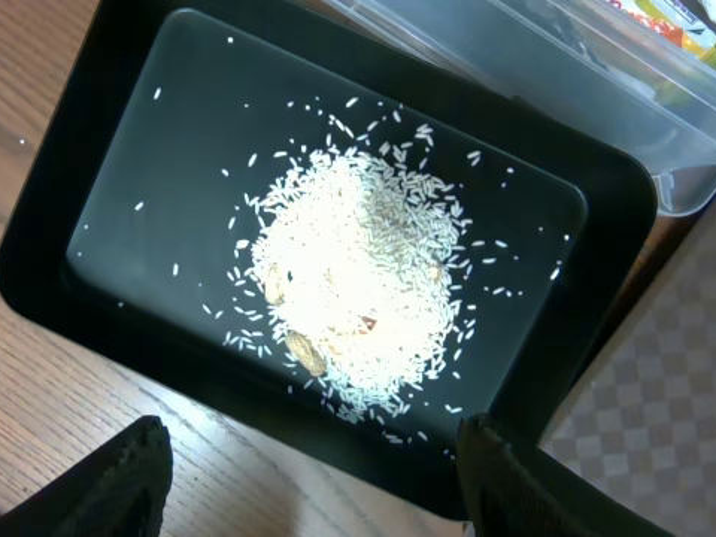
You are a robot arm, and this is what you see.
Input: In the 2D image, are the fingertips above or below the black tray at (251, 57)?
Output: Below.
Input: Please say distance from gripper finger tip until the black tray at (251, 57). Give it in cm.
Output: 22.0 centimetres.
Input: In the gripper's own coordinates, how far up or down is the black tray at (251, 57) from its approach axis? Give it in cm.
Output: Up 6.1 centimetres.
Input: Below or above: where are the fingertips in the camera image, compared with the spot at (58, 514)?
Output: Above.
